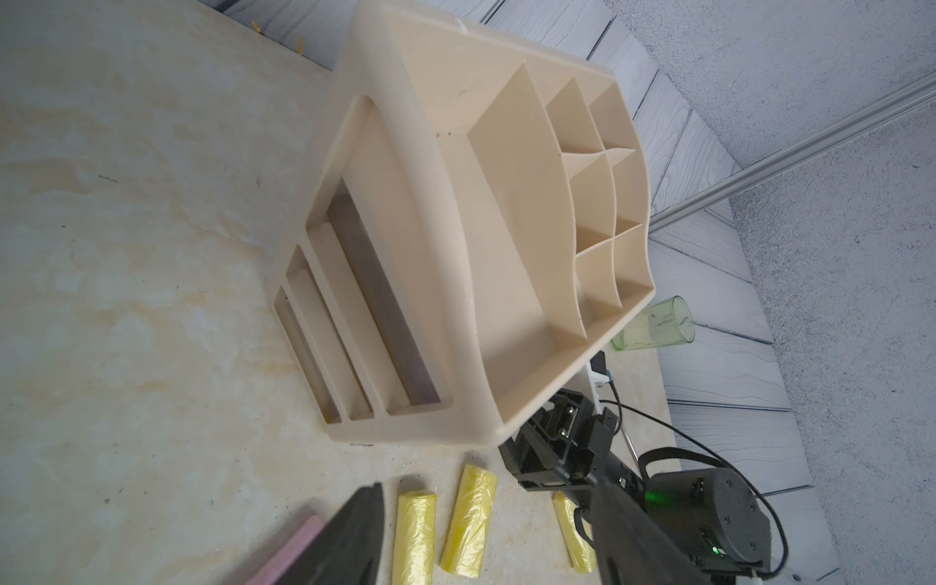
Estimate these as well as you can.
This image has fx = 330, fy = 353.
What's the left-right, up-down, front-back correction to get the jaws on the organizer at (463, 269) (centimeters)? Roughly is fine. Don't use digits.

left: one centimetre; up: five centimetres; forward: five centimetres

